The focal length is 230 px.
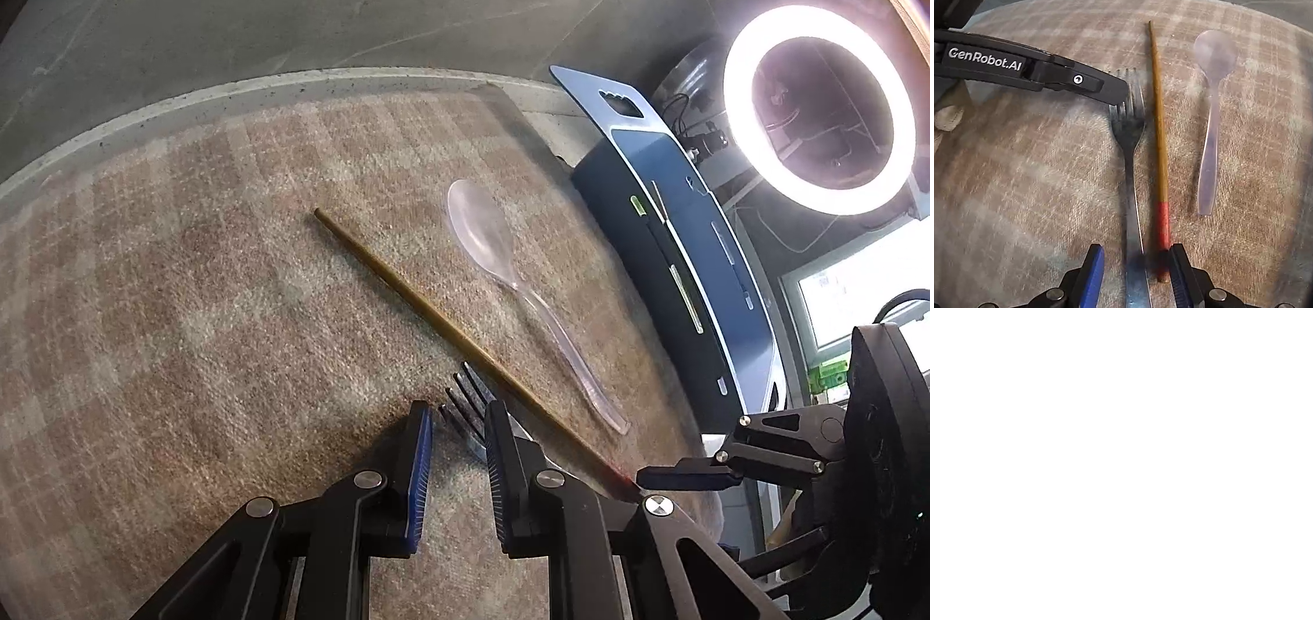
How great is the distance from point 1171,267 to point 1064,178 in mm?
92

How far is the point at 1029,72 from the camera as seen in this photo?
3.74 inches

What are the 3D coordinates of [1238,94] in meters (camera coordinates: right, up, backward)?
(0.084, 0.047, -0.154)

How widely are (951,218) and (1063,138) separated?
0.430 ft

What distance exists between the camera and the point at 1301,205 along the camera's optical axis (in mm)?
115

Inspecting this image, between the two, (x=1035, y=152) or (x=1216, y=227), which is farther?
(x=1035, y=152)

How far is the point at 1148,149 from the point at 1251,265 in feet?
0.320

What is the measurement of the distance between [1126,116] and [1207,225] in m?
0.090

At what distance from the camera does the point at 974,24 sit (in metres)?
0.319

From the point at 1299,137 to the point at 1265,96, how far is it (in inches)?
1.57

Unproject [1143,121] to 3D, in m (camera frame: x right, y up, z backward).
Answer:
(0.014, 0.023, -0.159)

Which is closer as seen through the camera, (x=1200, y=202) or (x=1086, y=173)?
(x=1200, y=202)

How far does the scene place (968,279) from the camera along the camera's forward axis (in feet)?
0.458

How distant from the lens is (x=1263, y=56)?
16.4cm

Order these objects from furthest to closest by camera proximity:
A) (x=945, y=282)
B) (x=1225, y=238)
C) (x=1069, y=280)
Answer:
(x=945, y=282) > (x=1225, y=238) > (x=1069, y=280)

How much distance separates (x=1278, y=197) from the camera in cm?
12.0

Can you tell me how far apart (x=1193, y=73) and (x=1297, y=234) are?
0.137m

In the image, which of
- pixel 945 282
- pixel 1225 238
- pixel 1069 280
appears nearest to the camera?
pixel 1069 280

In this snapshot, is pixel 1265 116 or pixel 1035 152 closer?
pixel 1265 116

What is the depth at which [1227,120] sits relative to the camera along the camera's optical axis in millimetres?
148

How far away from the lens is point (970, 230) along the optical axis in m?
0.156

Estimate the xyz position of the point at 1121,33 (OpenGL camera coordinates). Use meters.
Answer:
(-0.003, 0.117, -0.203)

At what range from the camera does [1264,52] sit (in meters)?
0.166
